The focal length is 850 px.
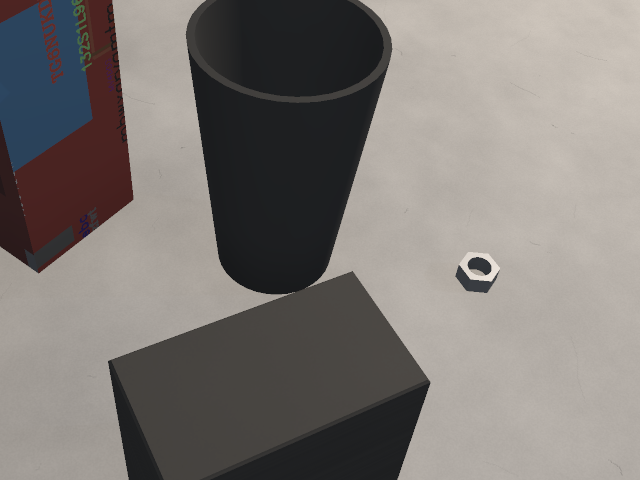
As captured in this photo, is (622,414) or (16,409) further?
(622,414)

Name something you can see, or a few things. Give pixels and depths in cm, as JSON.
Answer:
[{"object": "nut", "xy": [481, 265], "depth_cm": 38.3}]

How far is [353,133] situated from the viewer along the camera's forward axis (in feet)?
0.98

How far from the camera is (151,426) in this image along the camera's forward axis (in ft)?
0.74

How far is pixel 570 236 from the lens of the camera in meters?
0.41

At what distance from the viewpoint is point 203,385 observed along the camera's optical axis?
23.6 centimetres

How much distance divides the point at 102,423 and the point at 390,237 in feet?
0.51

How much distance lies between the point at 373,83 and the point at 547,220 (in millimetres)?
161

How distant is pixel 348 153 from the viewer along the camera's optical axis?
0.31 m

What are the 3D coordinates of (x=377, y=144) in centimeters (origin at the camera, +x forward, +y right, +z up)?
(43.7, 3.0, 4.9)

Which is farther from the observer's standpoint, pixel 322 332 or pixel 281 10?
pixel 281 10

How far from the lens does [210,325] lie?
0.25 metres

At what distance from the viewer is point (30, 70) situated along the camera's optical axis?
299mm

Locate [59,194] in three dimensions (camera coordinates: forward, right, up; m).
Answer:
(0.347, -0.106, 0.019)

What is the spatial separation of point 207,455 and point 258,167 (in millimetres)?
114

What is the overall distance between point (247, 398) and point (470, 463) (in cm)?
12.3

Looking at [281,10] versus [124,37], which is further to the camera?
[124,37]

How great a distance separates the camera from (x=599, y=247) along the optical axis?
0.40m
